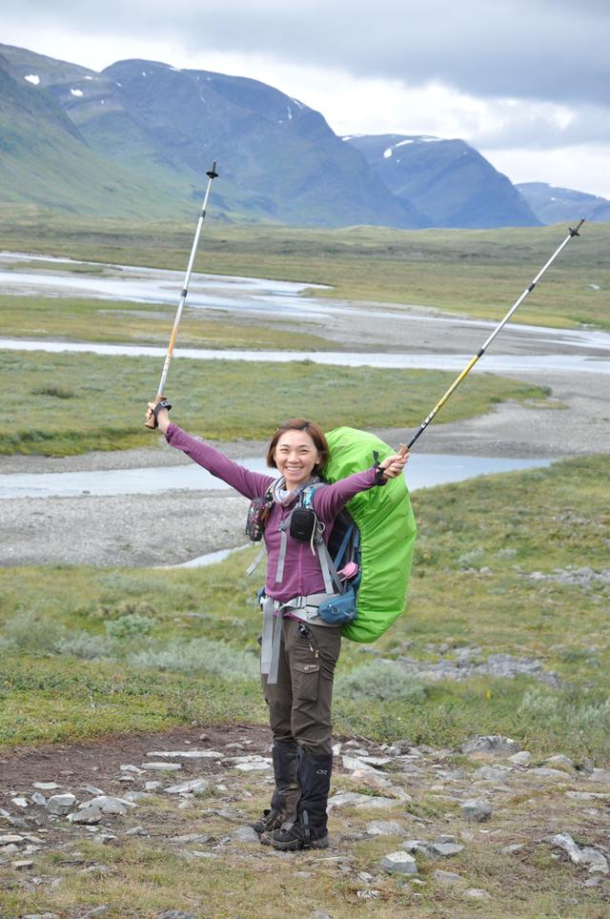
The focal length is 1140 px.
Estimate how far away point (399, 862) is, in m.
7.266
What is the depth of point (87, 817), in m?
8.008
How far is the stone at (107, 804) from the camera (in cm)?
828.9
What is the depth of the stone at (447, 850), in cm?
769.9
